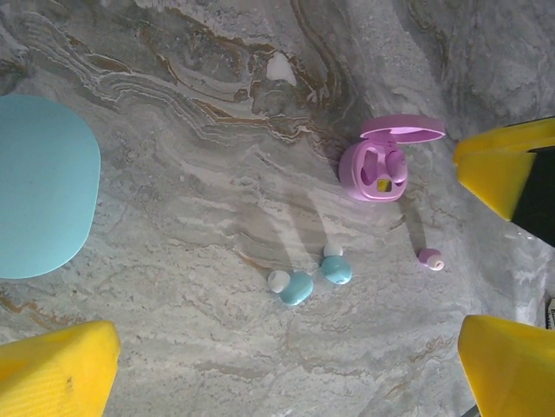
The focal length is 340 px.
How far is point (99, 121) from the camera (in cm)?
14.2
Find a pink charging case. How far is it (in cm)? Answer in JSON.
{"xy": [373, 165], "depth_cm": 22.5}
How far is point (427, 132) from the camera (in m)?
0.225
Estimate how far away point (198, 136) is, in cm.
16.9
